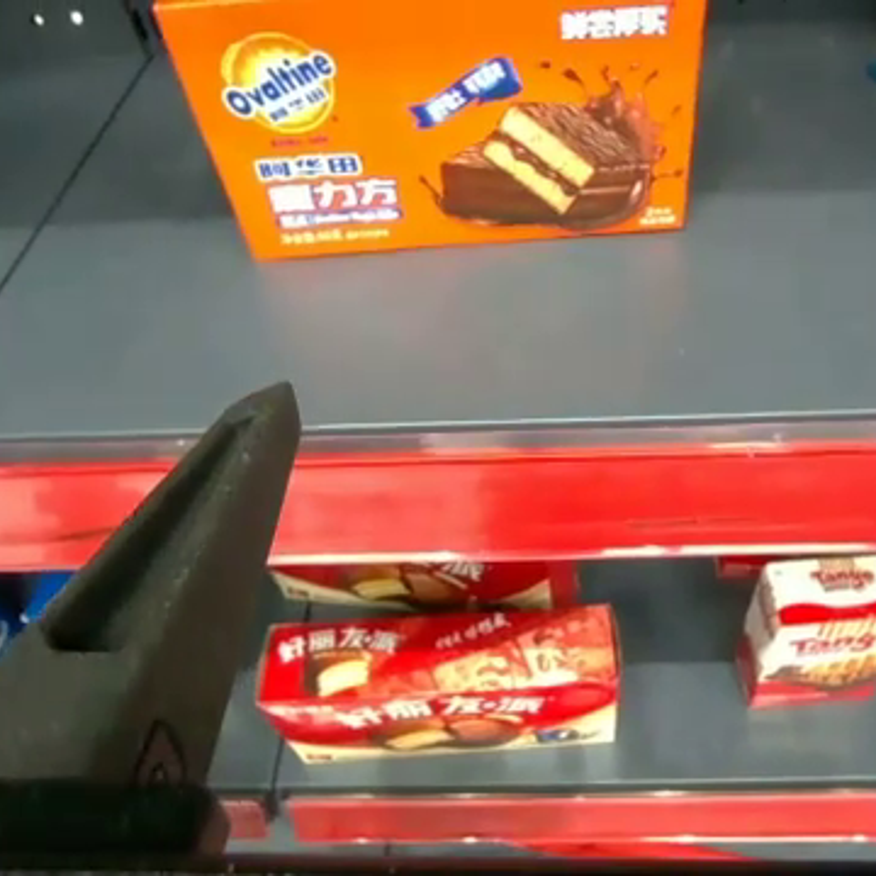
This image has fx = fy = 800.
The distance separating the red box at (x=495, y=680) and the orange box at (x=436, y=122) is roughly 0.366 metres.
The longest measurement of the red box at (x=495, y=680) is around 0.239 metres.
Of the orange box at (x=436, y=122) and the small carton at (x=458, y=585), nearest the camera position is the orange box.
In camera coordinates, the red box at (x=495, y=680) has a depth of 0.526 metres.
